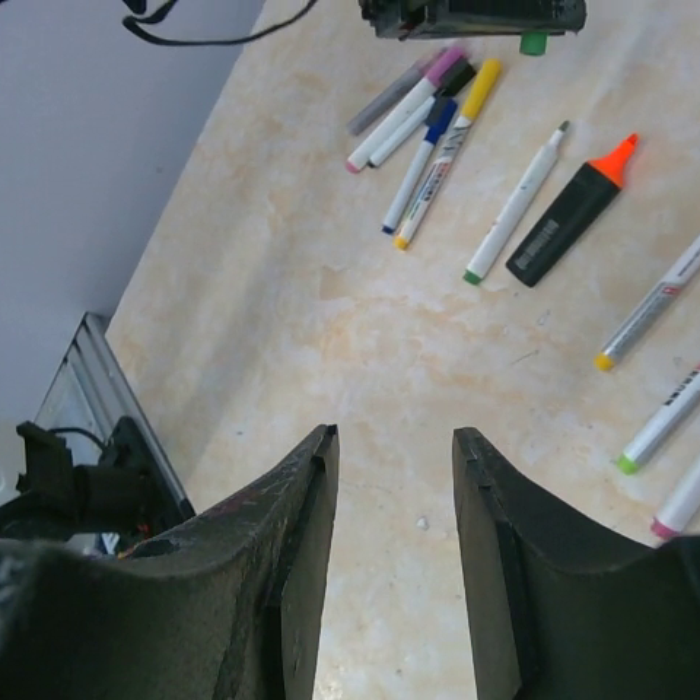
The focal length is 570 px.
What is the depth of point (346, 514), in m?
0.397
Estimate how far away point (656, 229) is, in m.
0.301
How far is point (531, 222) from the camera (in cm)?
35.0
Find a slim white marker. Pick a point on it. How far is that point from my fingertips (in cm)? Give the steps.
Where the fingertips would meet: pixel (398, 432), depth ≈ 14.9 cm
Slim white marker: pixel (515, 210), depth ≈ 35.1 cm
Ahead = object depth - fingertip depth = 35.1 - 14.9 = 20.2 cm
Right of the fingertips ≈ 6.7 cm
Down from the fingertips ≈ -10.9 cm
Distance = sqrt(ahead^2 + right^2 + down^2) = sqrt(20.2^2 + 6.7^2 + (-10.9)^2) = 23.9 cm
